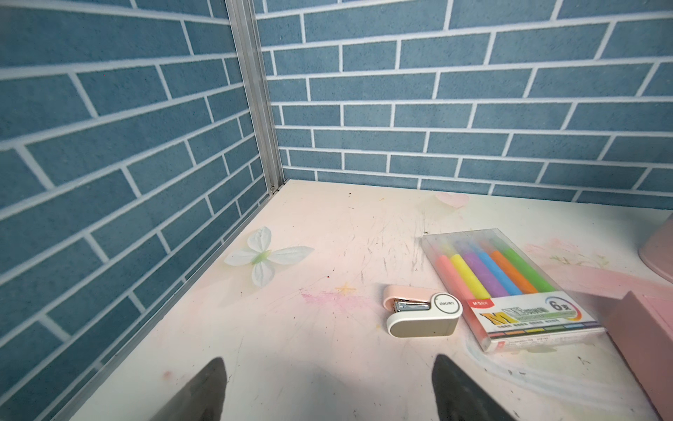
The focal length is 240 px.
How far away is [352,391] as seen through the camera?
0.19m

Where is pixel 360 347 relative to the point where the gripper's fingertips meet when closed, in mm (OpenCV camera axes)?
(32, 51, 124)

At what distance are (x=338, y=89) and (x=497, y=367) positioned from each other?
0.43 m

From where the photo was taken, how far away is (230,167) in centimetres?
43.4

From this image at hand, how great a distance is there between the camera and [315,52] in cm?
40.9

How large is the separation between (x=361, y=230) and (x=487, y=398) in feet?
0.96

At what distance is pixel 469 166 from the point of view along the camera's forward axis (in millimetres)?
430

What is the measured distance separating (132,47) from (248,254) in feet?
0.83

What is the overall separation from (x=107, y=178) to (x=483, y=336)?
0.40m

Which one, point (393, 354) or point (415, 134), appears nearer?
point (393, 354)

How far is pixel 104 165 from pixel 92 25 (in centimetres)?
12.2

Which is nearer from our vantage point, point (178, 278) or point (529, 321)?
point (529, 321)

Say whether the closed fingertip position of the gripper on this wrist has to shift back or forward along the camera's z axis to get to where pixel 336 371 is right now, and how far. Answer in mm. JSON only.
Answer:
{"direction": "forward", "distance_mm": 111}

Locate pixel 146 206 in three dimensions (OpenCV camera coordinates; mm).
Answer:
(-226, -28, 296)

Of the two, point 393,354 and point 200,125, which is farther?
point 200,125

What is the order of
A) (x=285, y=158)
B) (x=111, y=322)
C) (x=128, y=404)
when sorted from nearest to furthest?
(x=128, y=404) → (x=111, y=322) → (x=285, y=158)

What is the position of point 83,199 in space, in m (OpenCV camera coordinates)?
(-0.243, -0.029, 0.235)

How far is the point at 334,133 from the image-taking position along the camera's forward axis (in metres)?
0.48

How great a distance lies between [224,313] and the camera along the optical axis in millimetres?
260

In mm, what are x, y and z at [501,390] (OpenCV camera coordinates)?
(136, 117, 184)

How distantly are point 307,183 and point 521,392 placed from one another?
418 millimetres

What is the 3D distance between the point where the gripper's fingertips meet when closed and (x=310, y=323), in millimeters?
154

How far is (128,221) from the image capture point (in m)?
0.28

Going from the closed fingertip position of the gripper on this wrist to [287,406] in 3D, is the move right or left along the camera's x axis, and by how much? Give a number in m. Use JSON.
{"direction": "left", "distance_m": 0.031}

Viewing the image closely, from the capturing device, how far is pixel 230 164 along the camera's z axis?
0.43 meters

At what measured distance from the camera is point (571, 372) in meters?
0.19

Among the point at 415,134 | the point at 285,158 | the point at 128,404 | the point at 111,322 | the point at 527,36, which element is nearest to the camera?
the point at 128,404
